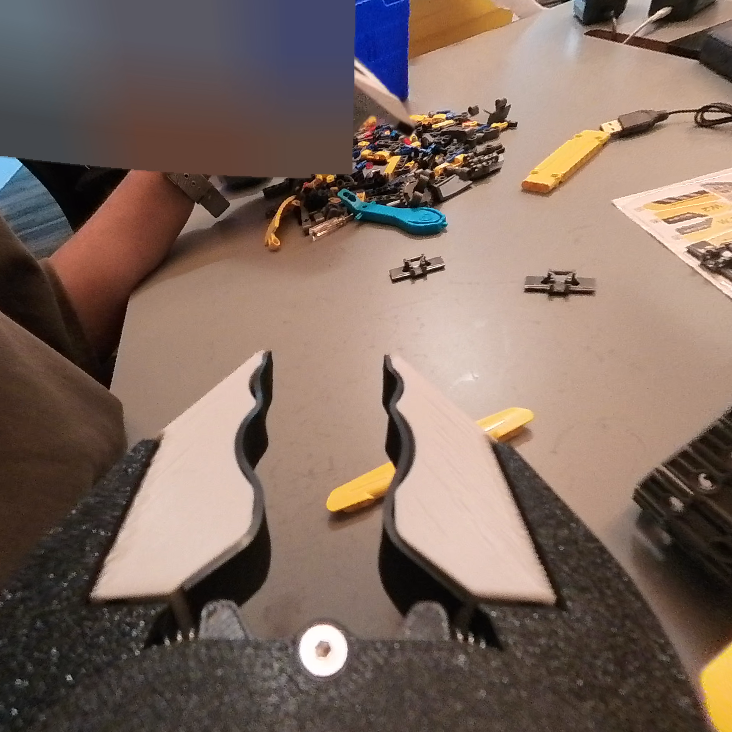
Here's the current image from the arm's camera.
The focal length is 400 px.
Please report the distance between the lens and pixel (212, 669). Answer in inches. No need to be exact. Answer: approx. 2 in
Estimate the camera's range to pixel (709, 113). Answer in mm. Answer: approx. 364 mm
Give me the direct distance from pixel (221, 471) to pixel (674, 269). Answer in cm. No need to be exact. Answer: approx. 28 cm
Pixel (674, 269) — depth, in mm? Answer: approx. 253 mm
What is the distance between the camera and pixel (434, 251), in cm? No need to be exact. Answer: approx. 31 cm
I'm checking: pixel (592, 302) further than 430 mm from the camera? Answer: no
